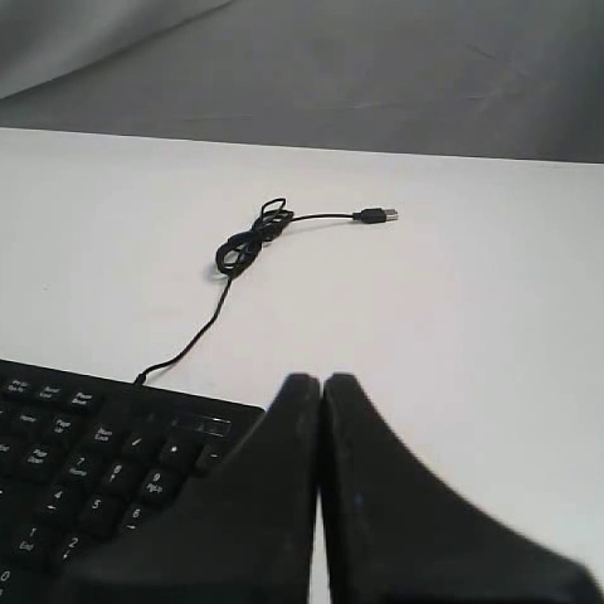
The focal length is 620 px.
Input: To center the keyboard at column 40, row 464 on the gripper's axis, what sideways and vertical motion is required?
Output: Left: 12.9cm; down: 11.4cm
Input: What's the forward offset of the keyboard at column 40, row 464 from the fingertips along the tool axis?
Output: About 14.8cm
